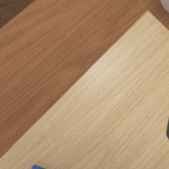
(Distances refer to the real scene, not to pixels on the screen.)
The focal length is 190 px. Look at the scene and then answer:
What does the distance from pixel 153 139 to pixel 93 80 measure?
105mm

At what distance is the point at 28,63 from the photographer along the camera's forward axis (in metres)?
0.246

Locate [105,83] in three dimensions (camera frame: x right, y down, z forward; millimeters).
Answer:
(27, -2, 246)

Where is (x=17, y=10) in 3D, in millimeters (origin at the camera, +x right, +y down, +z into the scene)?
(-329, -363, 939)

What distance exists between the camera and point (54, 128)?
0.800 feet

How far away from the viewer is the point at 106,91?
0.246m

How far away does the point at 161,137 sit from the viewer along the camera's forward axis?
0.805ft

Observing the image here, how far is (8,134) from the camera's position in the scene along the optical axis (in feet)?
0.798

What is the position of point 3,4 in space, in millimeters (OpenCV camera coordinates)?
(-397, -395, 939)

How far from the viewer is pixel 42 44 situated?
24.6 centimetres

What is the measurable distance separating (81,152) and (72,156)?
0.012 metres

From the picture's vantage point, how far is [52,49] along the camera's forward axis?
24.6 centimetres

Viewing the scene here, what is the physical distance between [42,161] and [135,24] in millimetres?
207

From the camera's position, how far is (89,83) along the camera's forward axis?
24.6 cm

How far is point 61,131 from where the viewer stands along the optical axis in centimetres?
24.4
